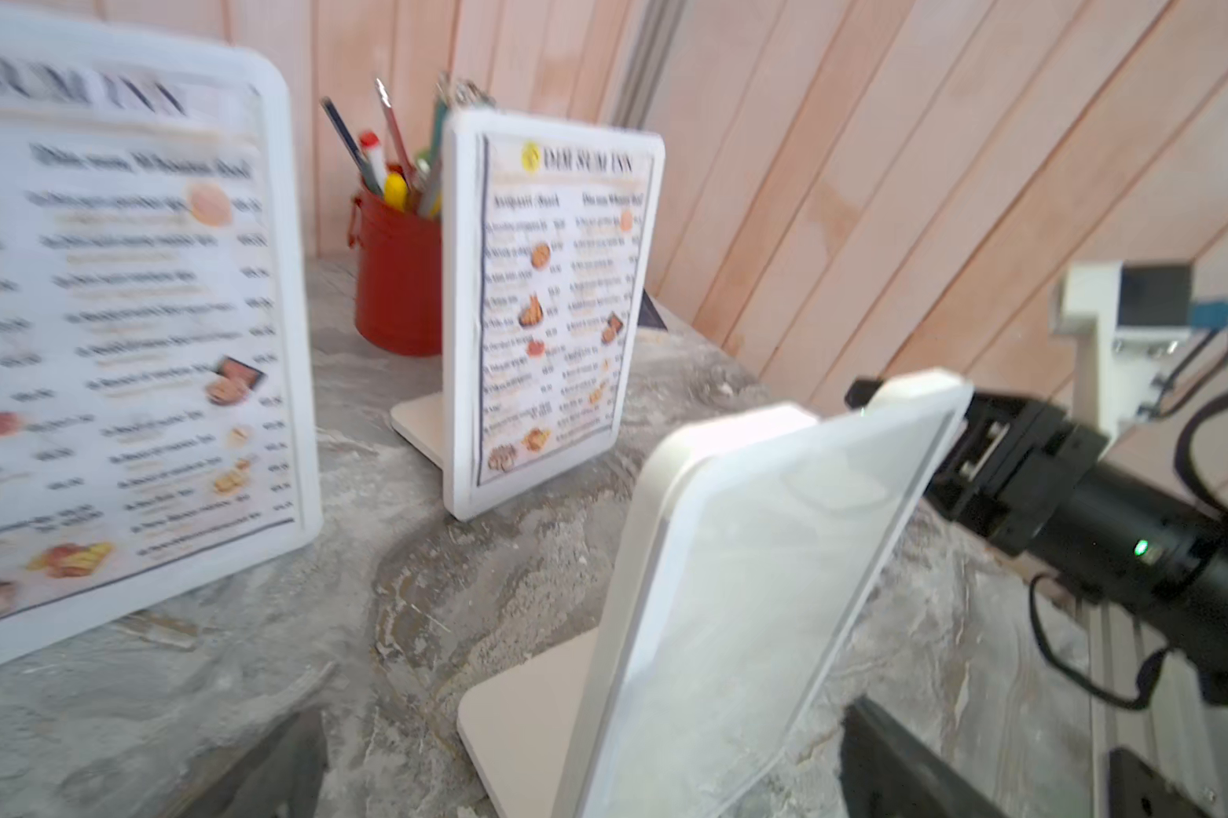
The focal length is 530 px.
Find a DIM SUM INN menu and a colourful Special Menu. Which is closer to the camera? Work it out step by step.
DIM SUM INN menu: at (68, 440), depth ≈ 19.7 cm
Colourful Special Menu: at (566, 198), depth ≈ 30.2 cm
Depths: 19.7 < 30.2
Answer: DIM SUM INN menu
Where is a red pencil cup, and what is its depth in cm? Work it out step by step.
Pixel: (398, 306)
Edge pixels: (395, 210), (395, 352)
Span in the image = 352 − 210 = 142 px
True span ≈ 10.8 cm
Distance from the camera = focal length × true span ÷ span in the image = 530 × 10.8 ÷ 142 = 40.3 cm
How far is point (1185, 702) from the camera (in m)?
0.46
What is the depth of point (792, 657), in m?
0.22
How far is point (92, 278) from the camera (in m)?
0.18
